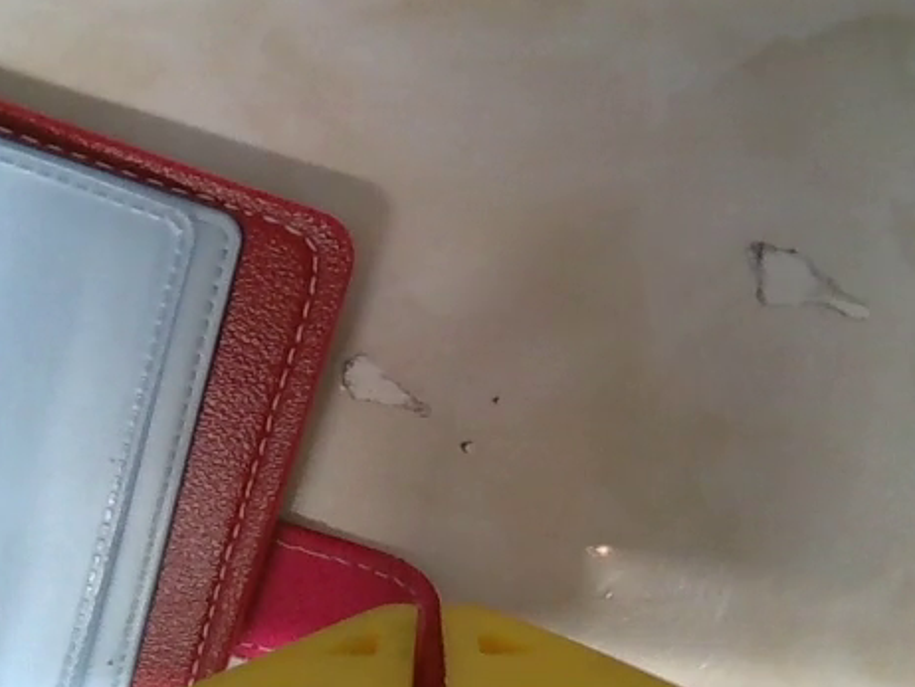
In this image, the wallet at (62, 331) sits on the gripper's left.
In the gripper's camera frame, the direction toward the red card holder at (292, 276) is up.
To reach the red card holder at (292, 276), the hand has to go left.
